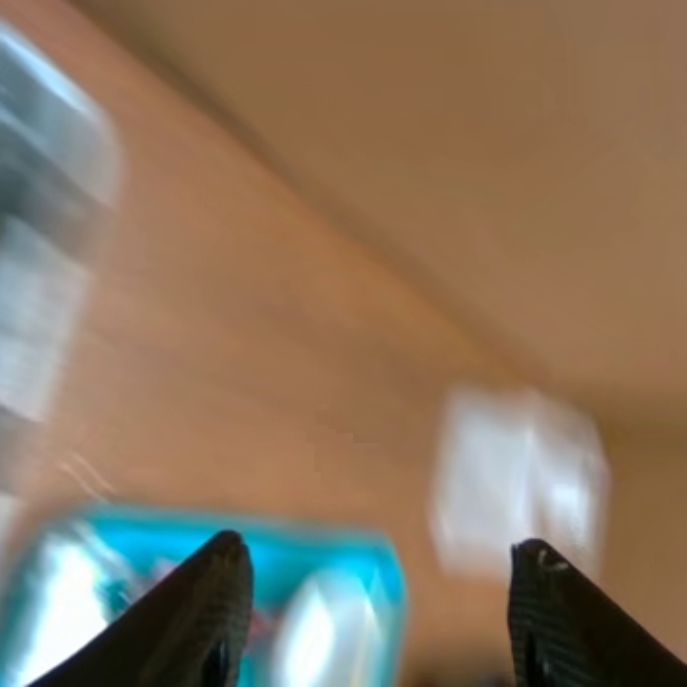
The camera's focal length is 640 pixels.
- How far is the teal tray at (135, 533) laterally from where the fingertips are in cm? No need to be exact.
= left: 16
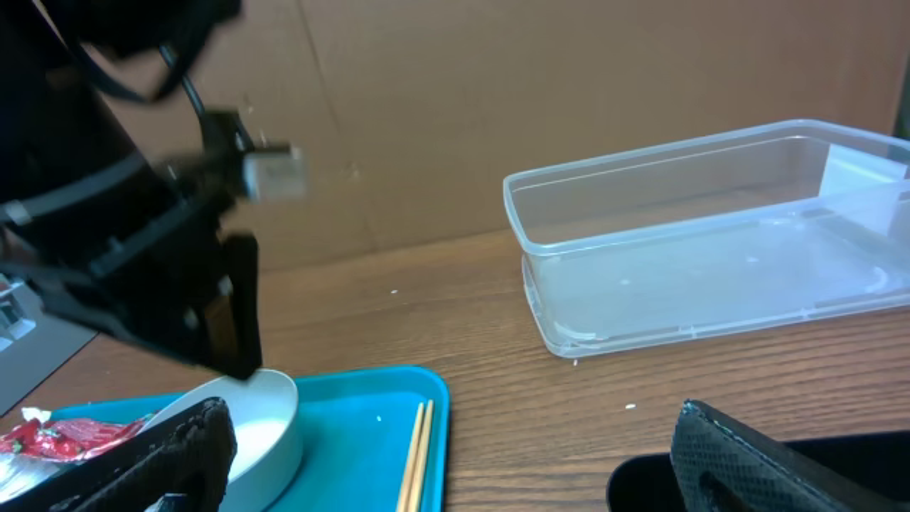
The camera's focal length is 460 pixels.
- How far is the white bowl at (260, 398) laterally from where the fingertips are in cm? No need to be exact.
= left: 15
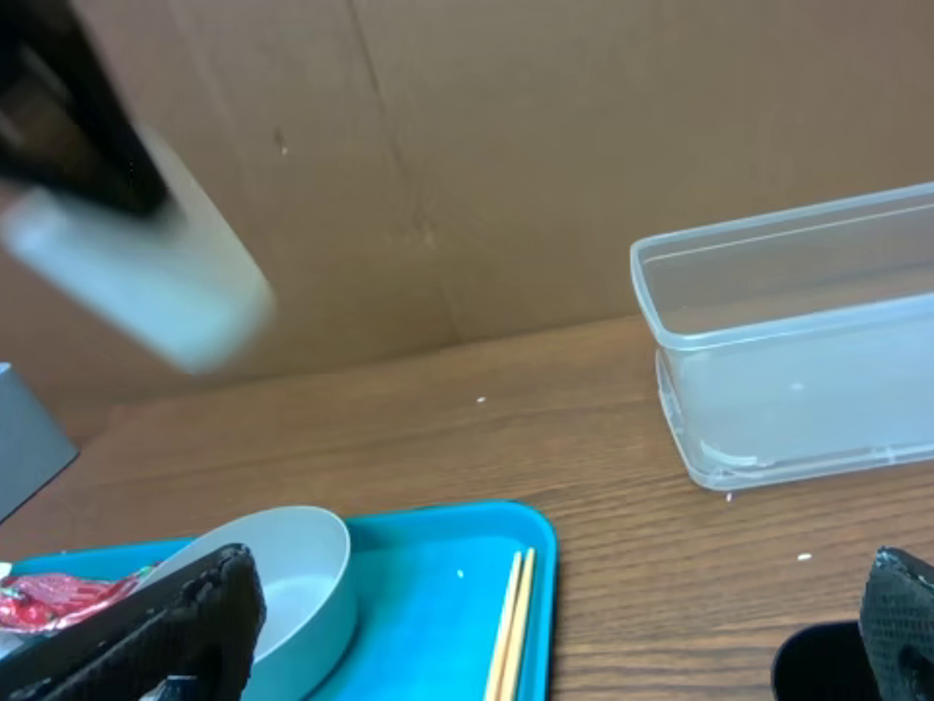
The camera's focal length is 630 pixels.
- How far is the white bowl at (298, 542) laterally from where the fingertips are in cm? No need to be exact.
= left: 15
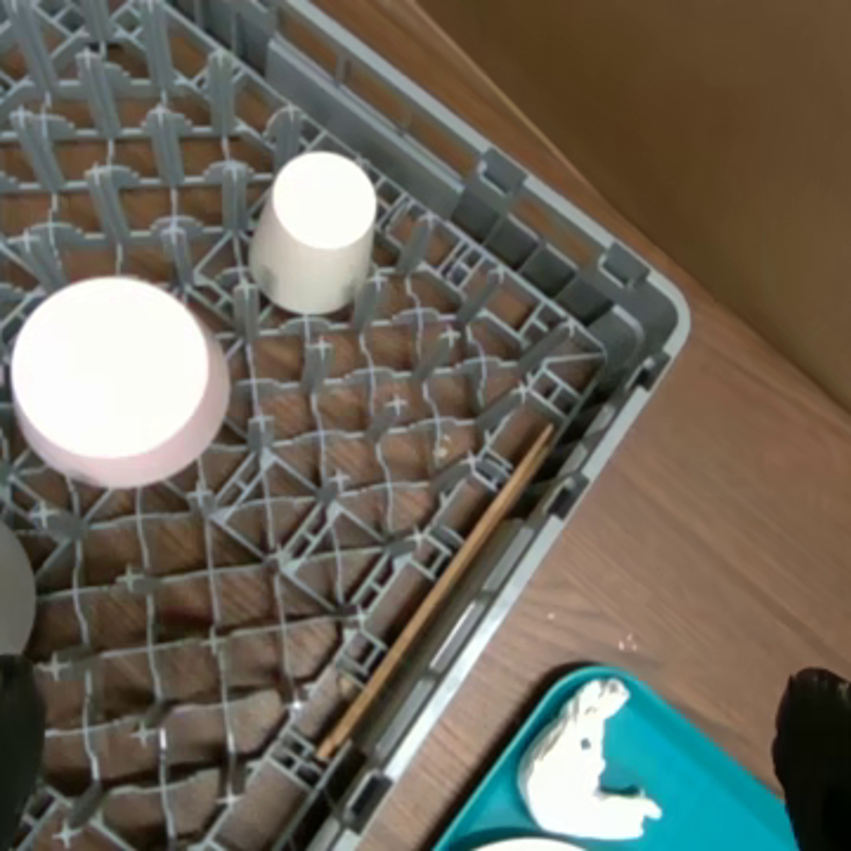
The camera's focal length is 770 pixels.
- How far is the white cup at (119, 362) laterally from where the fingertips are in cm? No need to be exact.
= left: 15
